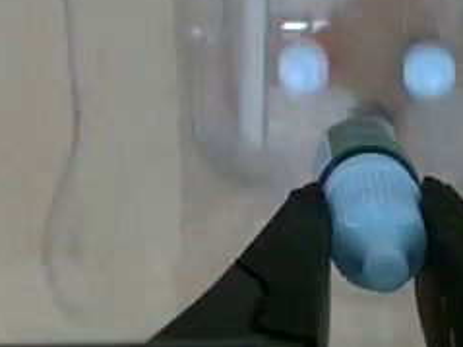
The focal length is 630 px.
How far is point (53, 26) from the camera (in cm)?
25.9
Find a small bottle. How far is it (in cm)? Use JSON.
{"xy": [367, 175], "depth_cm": 9.5}
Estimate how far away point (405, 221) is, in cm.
8.9
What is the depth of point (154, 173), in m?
0.266
